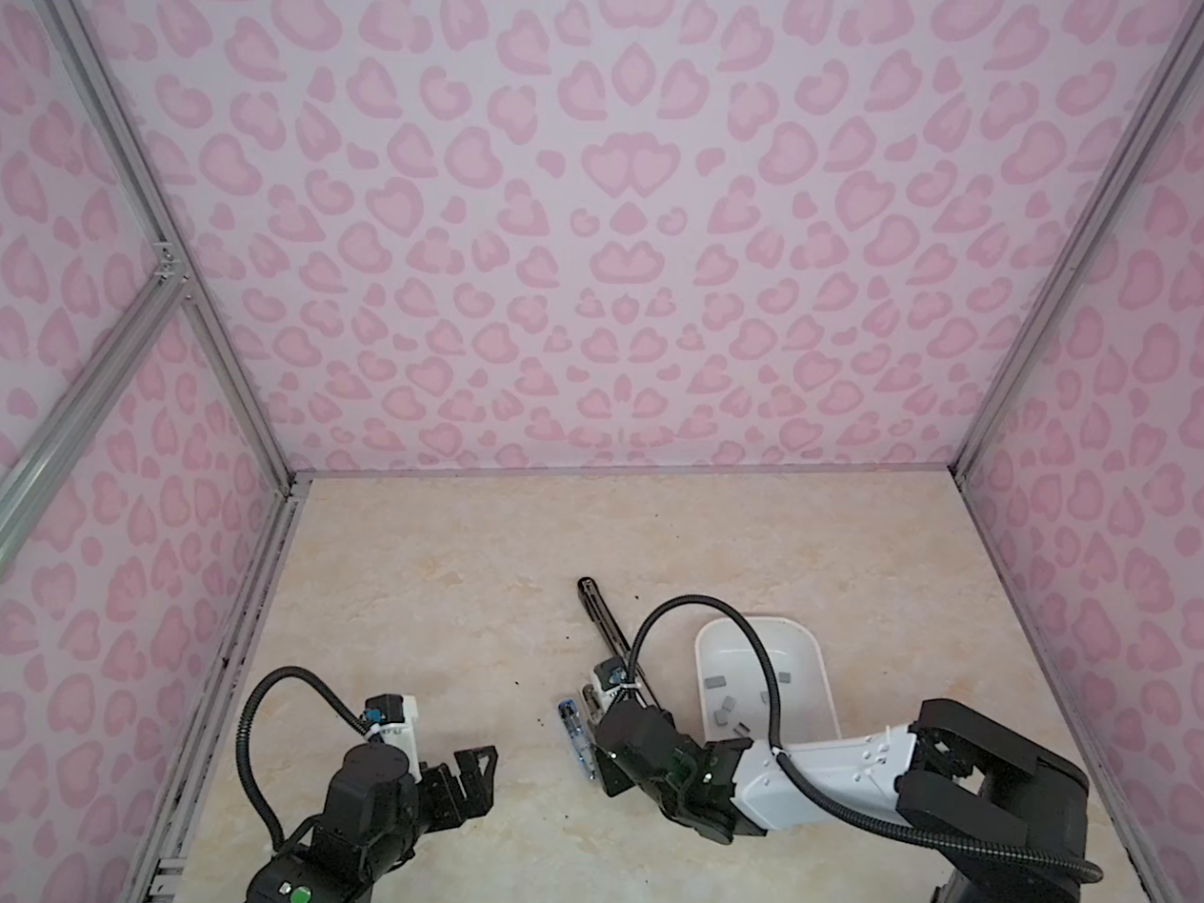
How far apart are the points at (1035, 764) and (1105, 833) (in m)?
0.52
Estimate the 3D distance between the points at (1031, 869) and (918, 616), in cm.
64.6
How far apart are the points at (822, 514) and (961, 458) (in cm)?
28.3
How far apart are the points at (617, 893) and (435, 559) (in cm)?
55.3
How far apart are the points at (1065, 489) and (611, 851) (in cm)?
81.5
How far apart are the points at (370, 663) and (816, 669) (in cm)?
61.0
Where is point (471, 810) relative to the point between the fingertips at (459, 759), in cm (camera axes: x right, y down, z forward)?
2.8, 2.3, -9.1
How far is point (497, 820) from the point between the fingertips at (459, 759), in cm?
10.7
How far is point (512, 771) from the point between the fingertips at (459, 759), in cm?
11.2
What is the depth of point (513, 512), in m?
1.18
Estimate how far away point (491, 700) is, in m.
0.97
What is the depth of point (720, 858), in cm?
82.9
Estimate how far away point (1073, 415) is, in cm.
100.2
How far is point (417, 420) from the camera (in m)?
1.19
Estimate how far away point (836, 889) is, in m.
0.81
